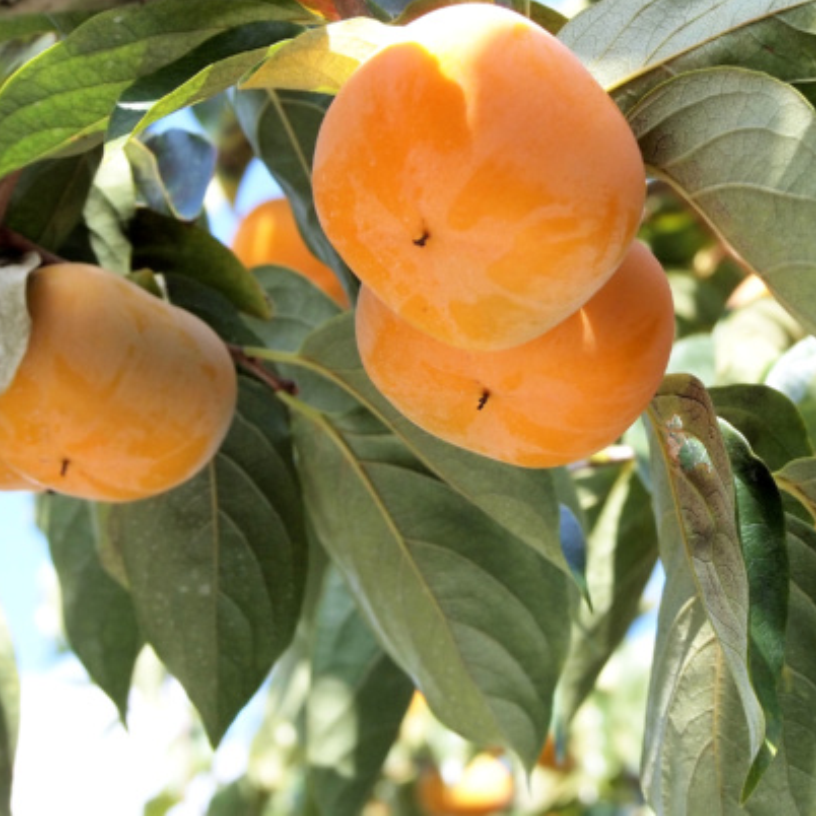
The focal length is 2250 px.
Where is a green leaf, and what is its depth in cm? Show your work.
Position in the image: (711, 551)
Edges: (670, 376), (752, 786)
Apparent span = sqrt((752 - 670)^2 + (786 - 376)^2) = 418 px
Actual span: about 10.1 cm
Depth = focal length * actual span / apparent span = 2250 * 10.1 / 418 = 54.4 cm
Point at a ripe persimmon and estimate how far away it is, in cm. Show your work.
Position in the image: (480, 179)
Edges: (406, 29), (553, 325)
Apparent span = sqrt((553 - 406)^2 + (325 - 29)^2) = 330 px
Actual span: about 7.0 cm
Depth = focal length * actual span / apparent span = 2250 * 7.0 / 330 = 47.7 cm
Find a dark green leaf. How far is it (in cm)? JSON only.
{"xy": [772, 9], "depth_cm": 53.3}
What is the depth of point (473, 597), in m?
0.690
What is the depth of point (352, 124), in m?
0.482
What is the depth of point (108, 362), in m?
0.595
